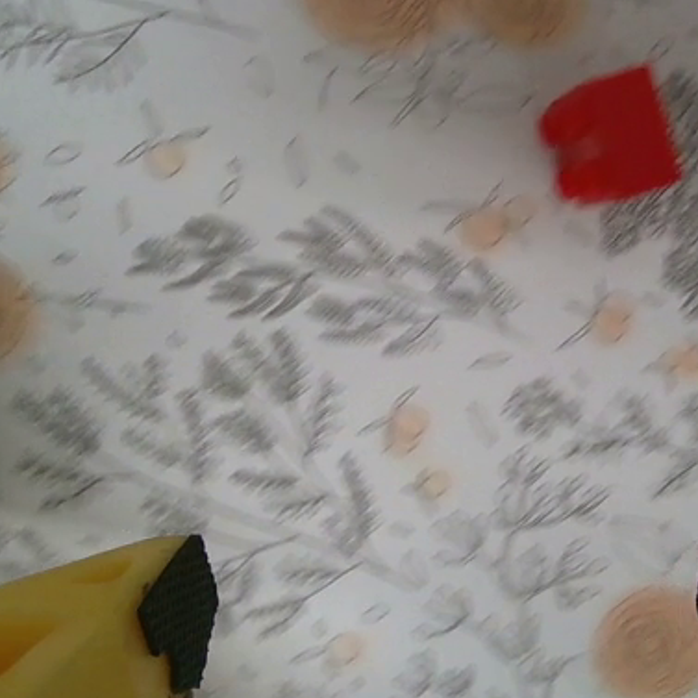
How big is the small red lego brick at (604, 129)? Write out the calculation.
True size ≈ 3.1 cm
Edge pixels: (589, 81), (627, 199)
Apparent size = √((627 − 589)² + (199 − 81)²) = 124 px
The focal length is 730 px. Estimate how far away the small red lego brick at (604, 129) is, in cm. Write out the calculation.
Depth = focal length × true size / apparent size = 730 × 3.1 / 124 = 18.2 cm
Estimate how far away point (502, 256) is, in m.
0.211
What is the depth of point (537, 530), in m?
0.218
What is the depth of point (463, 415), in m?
0.212
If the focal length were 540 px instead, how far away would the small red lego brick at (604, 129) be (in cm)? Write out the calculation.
Depth = focal length × true size / apparent size = 540 × 3.1 / 124 = 13.5 cm
